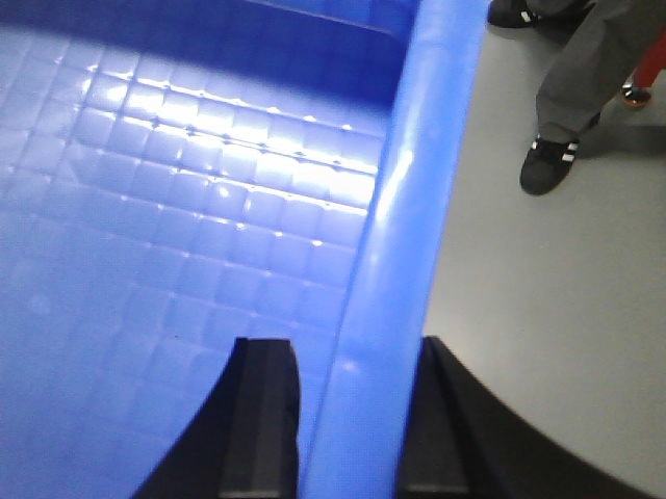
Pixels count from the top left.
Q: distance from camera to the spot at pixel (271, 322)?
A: 25.0 cm
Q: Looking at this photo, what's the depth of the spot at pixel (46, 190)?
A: 26.9 cm
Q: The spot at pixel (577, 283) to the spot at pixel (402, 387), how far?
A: 117.3 cm
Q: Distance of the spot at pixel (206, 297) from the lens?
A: 25.3 cm
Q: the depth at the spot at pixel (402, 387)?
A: 9.9 cm
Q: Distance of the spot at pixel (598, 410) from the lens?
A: 106.8 cm
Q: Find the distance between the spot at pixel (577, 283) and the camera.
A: 114.3 cm
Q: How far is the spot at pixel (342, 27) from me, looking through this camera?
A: 27.9 cm
